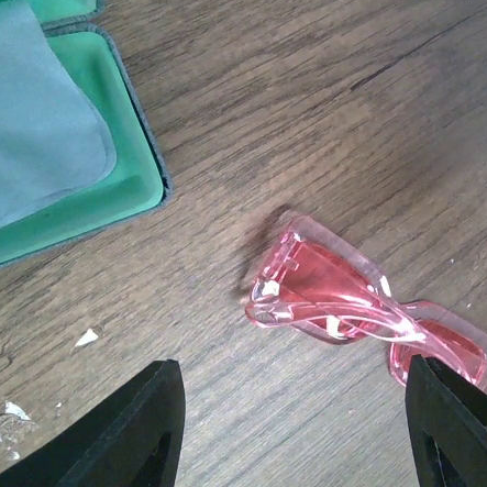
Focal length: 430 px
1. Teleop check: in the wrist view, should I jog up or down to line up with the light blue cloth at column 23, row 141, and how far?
3.5 centimeters up
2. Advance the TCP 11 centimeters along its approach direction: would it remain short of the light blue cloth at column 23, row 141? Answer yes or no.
no
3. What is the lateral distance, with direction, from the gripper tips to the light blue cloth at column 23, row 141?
9.6 centimeters to the left
